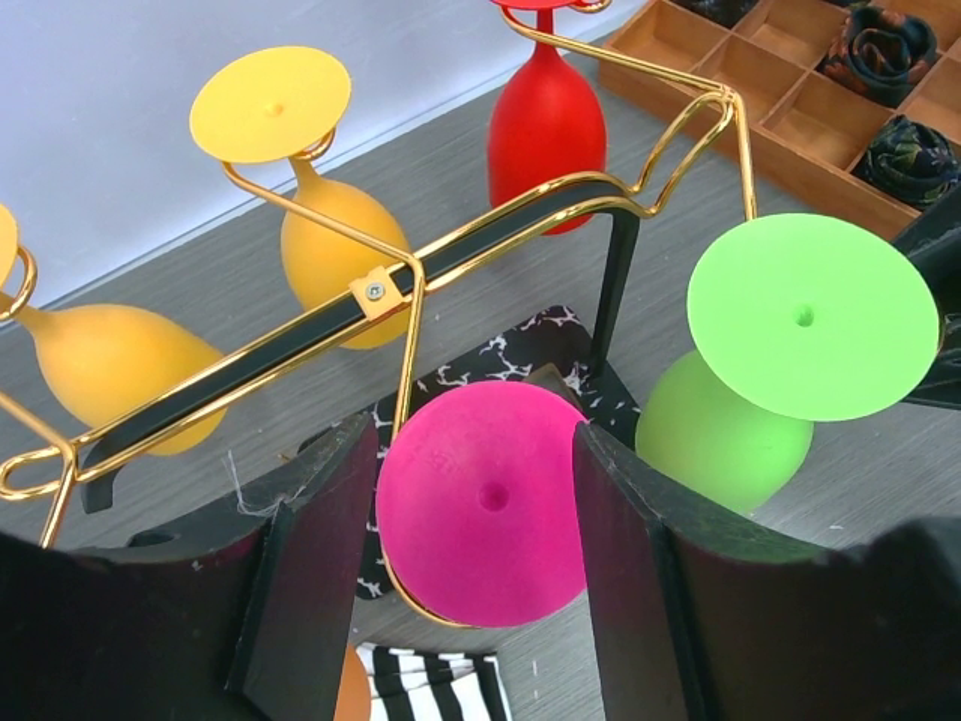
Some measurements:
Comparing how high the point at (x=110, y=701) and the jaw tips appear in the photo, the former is lower.
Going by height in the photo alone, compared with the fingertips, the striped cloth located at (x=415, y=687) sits lower.
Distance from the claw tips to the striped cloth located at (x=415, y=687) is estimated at 345 millimetres.
